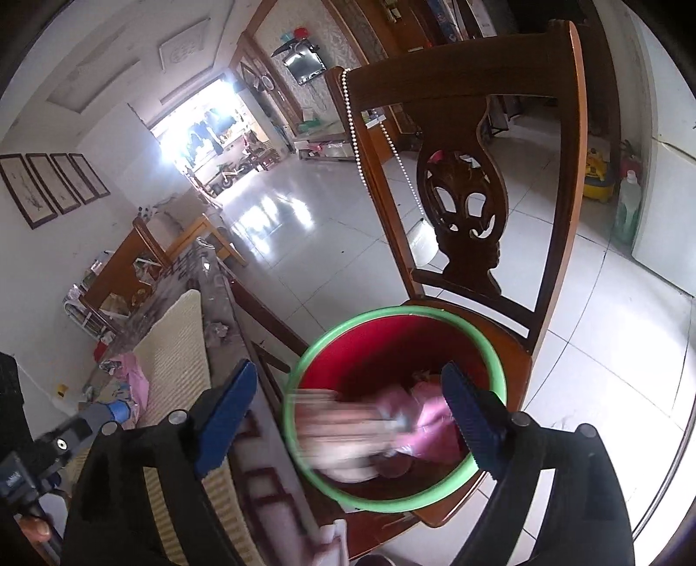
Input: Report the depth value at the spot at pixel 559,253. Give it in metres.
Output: 0.292
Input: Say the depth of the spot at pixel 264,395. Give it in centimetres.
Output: 28.7
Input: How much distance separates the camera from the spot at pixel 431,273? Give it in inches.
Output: 23.3
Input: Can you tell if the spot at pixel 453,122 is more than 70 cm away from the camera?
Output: no
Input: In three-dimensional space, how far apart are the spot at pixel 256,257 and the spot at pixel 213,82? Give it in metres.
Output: 4.315
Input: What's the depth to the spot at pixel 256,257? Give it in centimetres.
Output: 223.0
